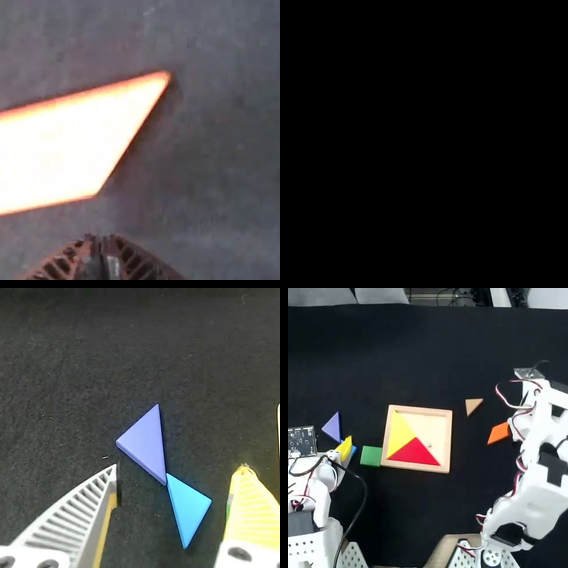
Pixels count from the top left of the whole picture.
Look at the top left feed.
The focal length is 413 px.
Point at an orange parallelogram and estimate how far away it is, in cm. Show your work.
Location: (56, 149)
Edge pixels: (44, 101), (70, 201)
Size in the image = √((70 - 44)² + (201 - 101)²) = 103 px
Real size ≈ 3.1 cm
Depth = focal length · real size / size in the image = 413 · 3.1 / 103 = 12.4 cm
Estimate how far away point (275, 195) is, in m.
0.115
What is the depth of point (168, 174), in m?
0.115
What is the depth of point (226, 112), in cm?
10.5
